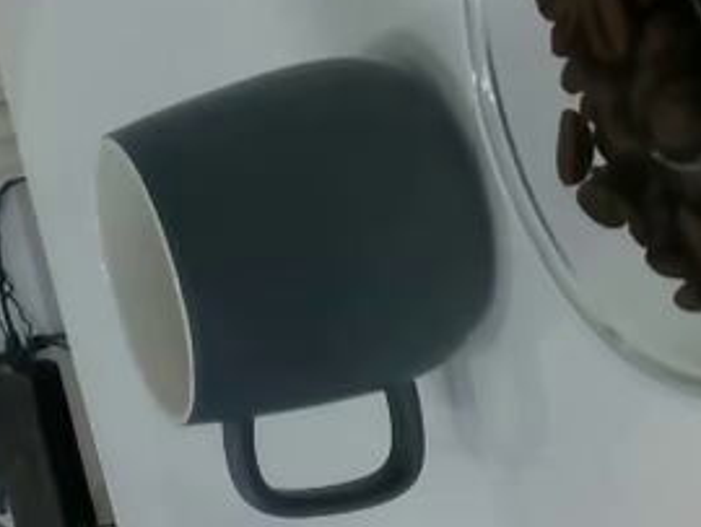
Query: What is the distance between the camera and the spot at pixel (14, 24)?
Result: About 34.9in.
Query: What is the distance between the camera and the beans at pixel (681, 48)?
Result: About 7.9in.
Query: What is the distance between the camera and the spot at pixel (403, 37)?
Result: About 17.2in.
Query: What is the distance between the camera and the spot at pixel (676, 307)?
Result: About 8.9in.
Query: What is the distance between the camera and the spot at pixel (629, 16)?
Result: About 8.1in.
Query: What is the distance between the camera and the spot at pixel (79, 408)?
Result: About 56.9in.
